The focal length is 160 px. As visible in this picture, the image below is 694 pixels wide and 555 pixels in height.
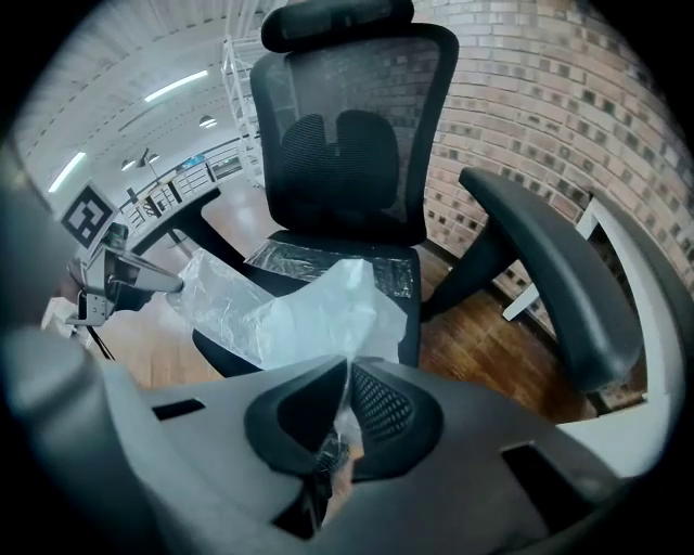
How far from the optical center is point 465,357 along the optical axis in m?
0.593

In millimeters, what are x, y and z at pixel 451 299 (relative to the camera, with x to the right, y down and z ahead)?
(173, 44, 244)

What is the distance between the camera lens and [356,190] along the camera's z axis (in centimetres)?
37.1

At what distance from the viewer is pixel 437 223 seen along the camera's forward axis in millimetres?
898

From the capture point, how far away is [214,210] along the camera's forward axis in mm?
2164

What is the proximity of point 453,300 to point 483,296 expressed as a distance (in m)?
0.814

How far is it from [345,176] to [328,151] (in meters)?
0.073

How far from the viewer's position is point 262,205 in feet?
6.392

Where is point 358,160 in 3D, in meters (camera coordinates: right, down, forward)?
(0.024, -0.256, 0.327)

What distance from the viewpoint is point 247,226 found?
1.662m

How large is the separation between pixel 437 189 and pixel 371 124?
2.258 ft

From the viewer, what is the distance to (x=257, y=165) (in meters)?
2.347

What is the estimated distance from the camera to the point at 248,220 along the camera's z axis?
68.54 inches

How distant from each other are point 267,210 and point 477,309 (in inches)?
87.90

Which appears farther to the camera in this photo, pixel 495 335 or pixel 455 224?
pixel 455 224

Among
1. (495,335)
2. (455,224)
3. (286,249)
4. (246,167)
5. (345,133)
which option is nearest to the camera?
(345,133)

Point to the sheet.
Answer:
(308,309)

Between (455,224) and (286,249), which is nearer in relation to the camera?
(286,249)
